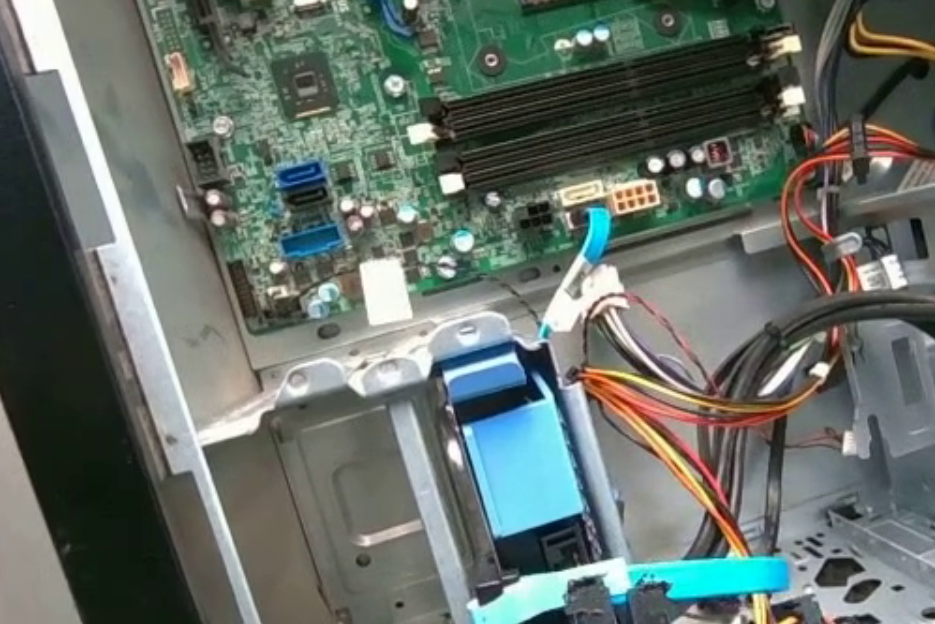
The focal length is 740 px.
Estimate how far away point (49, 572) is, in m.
0.297
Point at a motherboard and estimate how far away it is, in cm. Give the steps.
Location: (415, 77)
Edge pixels: (176, 111), (793, 71)
Size in the image = √((793 - 176)² + (111 - 71)²) = 618 px
True size ≈ 24.3 cm
Depth = focal length × true size / size in the image = 740 × 24.3 / 618 = 29.1 cm
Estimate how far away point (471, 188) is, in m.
0.297
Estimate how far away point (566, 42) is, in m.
0.303
